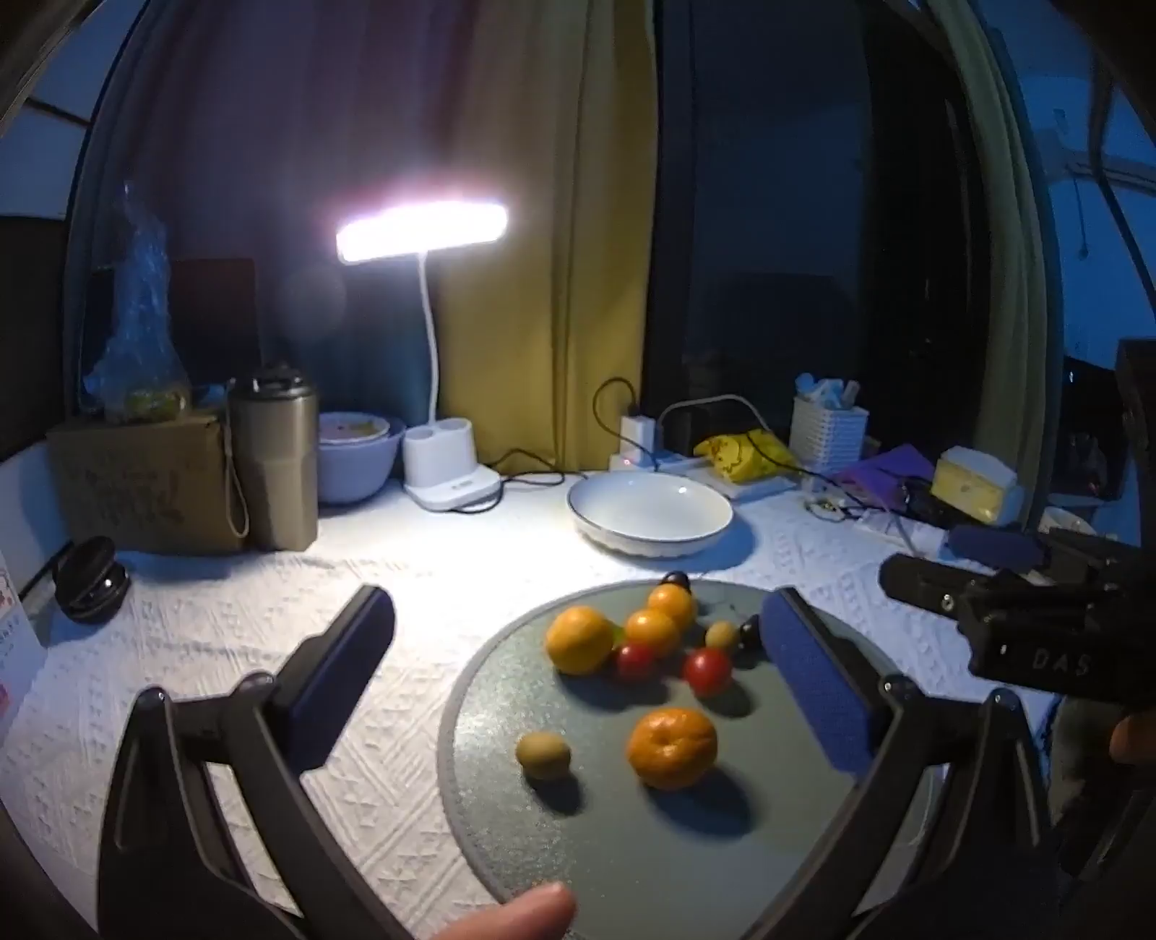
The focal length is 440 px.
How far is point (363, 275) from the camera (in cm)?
46.3
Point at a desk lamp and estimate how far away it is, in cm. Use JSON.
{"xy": [443, 471], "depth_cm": 50.8}
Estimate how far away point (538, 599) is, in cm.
34.2
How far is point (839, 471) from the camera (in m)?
0.595
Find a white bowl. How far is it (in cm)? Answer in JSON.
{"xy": [632, 510], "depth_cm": 49.7}
